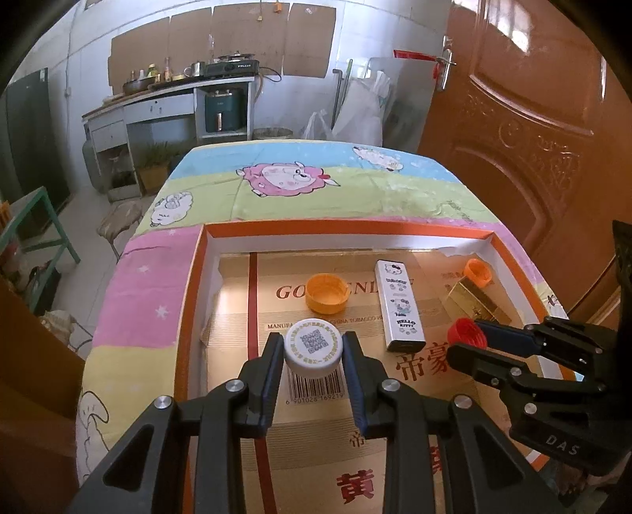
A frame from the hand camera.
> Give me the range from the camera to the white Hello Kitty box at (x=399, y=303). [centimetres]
About 16.1 centimetres.
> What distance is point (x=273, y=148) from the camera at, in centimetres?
37.9 centimetres, roughly.
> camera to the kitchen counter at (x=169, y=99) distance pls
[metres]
0.920 metres from the camera.
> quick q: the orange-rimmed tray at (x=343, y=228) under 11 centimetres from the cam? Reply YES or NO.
NO
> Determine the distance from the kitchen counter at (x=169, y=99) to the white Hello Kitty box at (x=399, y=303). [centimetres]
Somewhere around 155.2 centimetres.
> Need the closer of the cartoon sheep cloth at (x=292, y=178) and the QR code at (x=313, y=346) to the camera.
Pretty sure it's the QR code.
